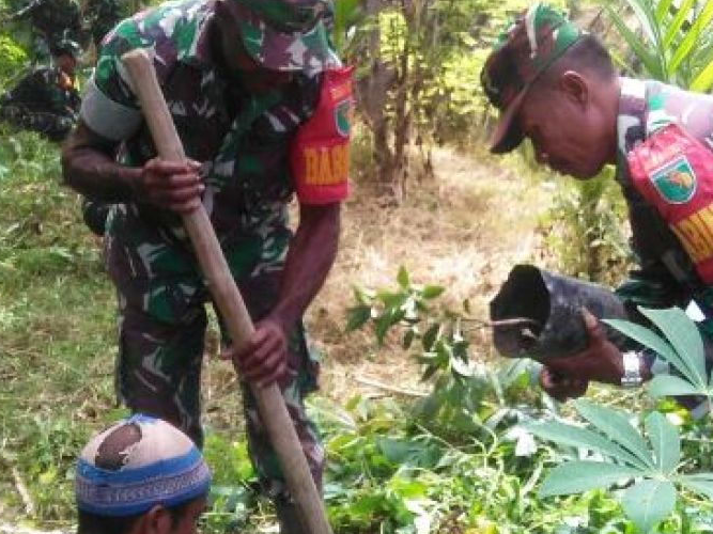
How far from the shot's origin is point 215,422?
4.09 m

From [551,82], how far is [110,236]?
1.17 metres

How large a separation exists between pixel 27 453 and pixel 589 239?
2850mm

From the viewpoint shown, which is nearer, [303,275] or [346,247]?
[303,275]

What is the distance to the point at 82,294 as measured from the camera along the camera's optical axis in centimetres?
519

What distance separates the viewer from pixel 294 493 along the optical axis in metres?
2.18

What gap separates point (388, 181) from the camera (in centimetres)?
650

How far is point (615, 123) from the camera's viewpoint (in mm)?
2106

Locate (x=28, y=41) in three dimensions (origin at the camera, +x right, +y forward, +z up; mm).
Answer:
(-2812, 9198, 1938)

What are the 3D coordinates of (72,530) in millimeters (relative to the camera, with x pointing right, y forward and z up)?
(-890, 3254, -829)

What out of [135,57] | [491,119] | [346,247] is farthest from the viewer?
[491,119]

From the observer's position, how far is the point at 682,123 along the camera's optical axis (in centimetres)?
205

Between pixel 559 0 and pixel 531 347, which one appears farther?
pixel 559 0

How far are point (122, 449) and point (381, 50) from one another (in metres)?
4.89

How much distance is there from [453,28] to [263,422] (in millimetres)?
4550

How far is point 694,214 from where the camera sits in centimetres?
192

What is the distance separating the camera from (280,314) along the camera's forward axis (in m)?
2.42

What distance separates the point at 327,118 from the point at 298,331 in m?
0.54

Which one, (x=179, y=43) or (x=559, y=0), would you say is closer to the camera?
(x=179, y=43)

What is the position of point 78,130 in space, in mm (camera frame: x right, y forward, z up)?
(-650, 2488, 318)

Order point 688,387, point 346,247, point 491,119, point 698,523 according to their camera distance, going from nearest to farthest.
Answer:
point 688,387 → point 698,523 → point 346,247 → point 491,119

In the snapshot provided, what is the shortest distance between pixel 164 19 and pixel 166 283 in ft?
2.03

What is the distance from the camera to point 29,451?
377cm
